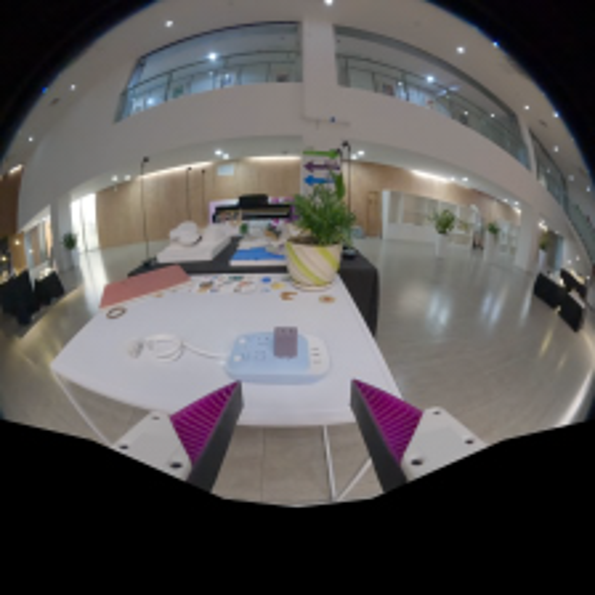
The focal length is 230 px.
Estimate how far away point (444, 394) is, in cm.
120.3
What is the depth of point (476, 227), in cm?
515.7
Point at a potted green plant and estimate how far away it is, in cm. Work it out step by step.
Pixel: (322, 221)
Edge pixels: (296, 225), (348, 235)
Span in the image = sqrt((348 - 296)^2 + (235 - 225)^2) = 53 px
Real span ≈ 15.4 cm
Distance = focal length * real span / span in the image = 230 * 15.4 / 53 = 66.8 cm
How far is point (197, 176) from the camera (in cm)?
473.5
